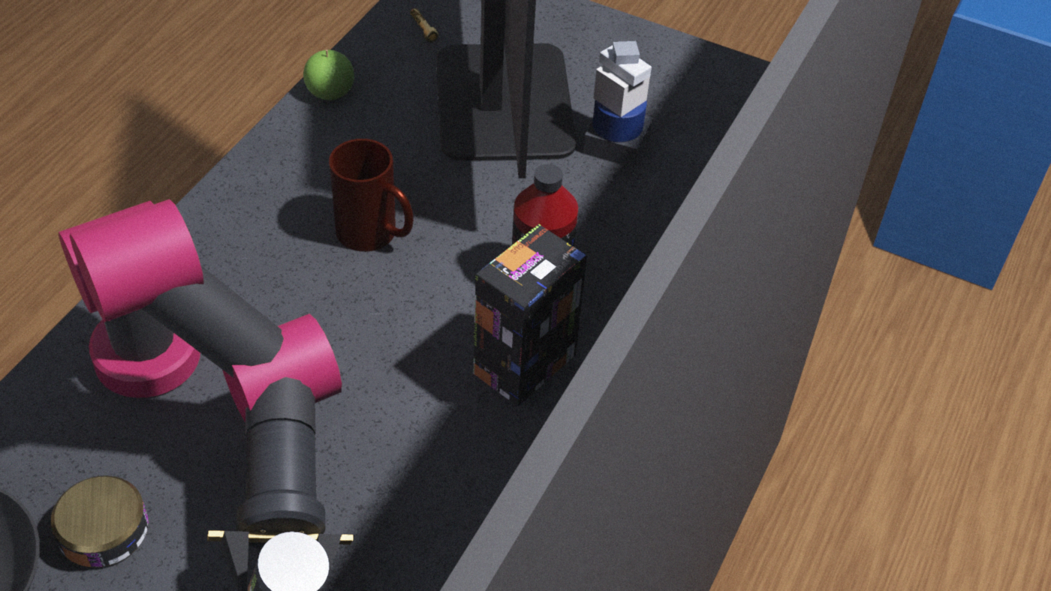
Q: Give the depth of the spot at pixel <675, 77> relative to the camera. [feet] Digits only.
A: 5.8
Q: Give the depth of the monitor at <486, 93> relative to the camera. [feet] Digits only.
A: 5.5
Q: Give the depth of the block at <625, 70> relative to the camera. [feet] Digits only.
A: 5.1
Q: Give the depth of the box at <528, 313> relative to the camera. [feet] Digits only.
A: 4.3
Q: Give the depth of the can at <99, 521> relative to the camera. [feet] Digits only.
A: 4.1
